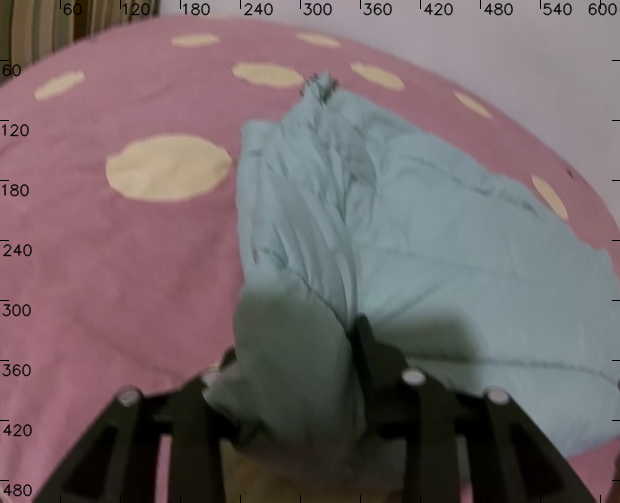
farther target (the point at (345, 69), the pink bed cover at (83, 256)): point at (345, 69)
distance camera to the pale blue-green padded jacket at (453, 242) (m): 0.172
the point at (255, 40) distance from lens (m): 0.452
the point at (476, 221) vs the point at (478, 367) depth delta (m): 0.062
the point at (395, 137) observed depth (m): 0.217
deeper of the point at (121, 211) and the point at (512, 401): point at (121, 211)
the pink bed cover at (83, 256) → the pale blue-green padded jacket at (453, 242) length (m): 0.231
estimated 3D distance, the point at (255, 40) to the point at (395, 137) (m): 0.442
